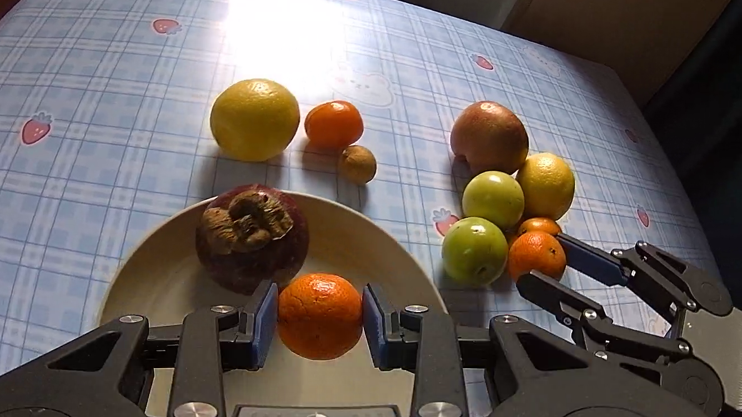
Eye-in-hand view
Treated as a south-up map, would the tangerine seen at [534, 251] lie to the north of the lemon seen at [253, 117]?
yes
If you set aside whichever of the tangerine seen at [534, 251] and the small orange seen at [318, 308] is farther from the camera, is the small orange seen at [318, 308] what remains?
yes
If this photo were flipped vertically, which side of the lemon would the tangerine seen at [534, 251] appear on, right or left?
right
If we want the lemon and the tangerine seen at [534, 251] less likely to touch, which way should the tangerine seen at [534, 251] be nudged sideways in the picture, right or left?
right
